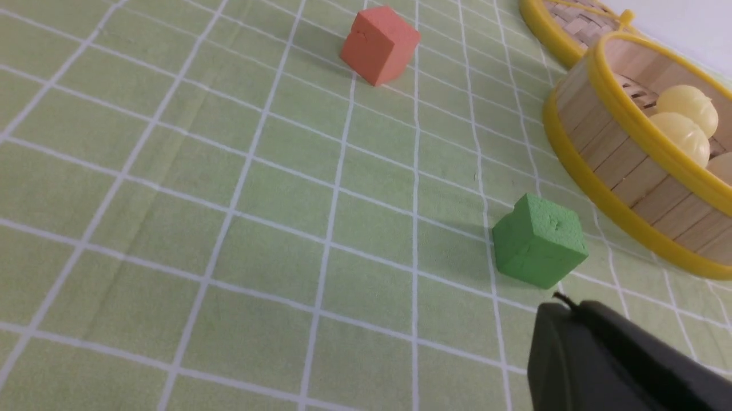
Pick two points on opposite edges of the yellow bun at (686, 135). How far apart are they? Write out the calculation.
Actual size ≈ 4.6 cm
Edges: (661, 112), (708, 155)
Size in pixels = sqrt((708 - 661)^2 + (155 - 112)^2) = 64 px
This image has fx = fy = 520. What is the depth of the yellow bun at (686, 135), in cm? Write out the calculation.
Distance from the camera = focal length * actual size / size in pixels = 520 * 4.6 / 64 = 37.4 cm
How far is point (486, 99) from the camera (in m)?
0.414
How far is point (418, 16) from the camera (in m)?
0.457
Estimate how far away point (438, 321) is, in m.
0.245
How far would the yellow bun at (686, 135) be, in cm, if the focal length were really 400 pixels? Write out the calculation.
Distance from the camera = focal length * actual size / size in pixels = 400 * 4.6 / 64 = 28.7 cm
